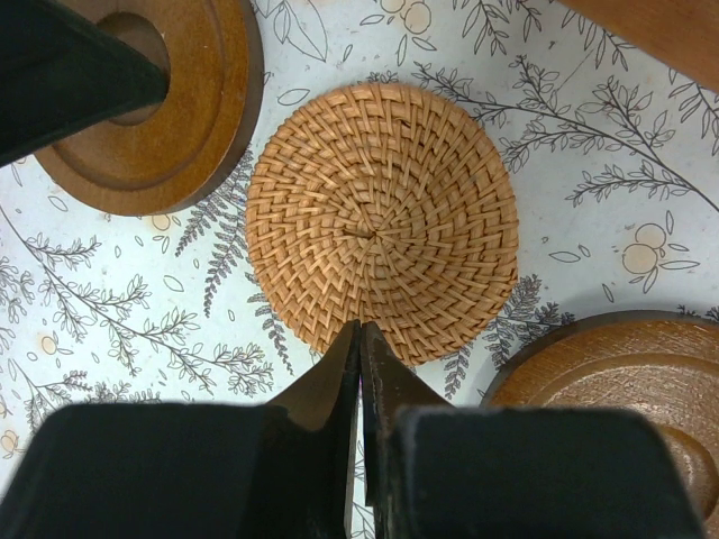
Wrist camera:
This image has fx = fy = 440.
The side-to-side move that centers the gripper on the tan woven coaster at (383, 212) is 7 millimetres right.
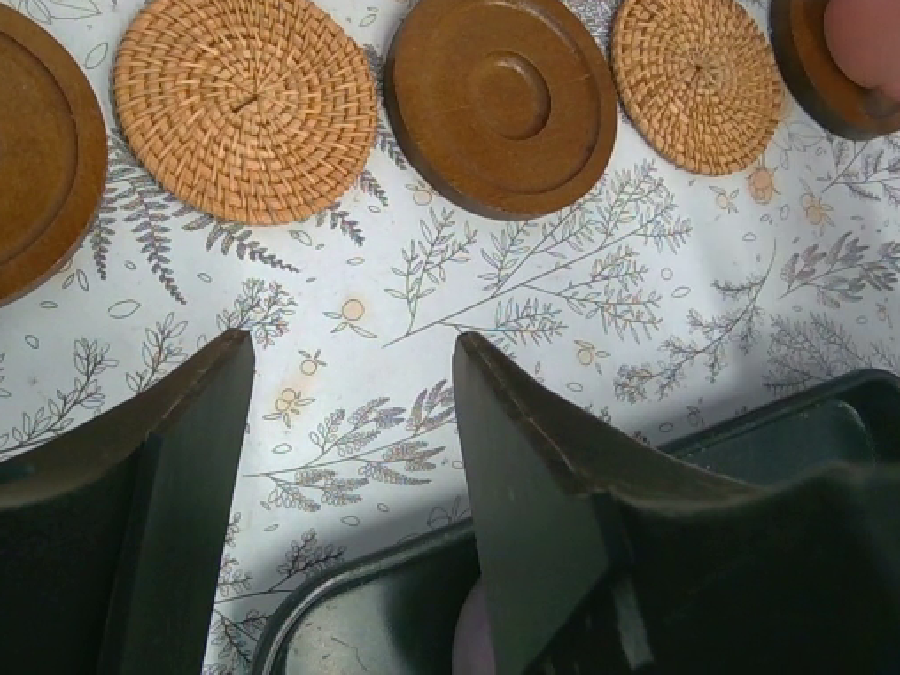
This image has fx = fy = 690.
The side-to-side move that centers the gripper on the black tray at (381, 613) is 9 millimetres right.
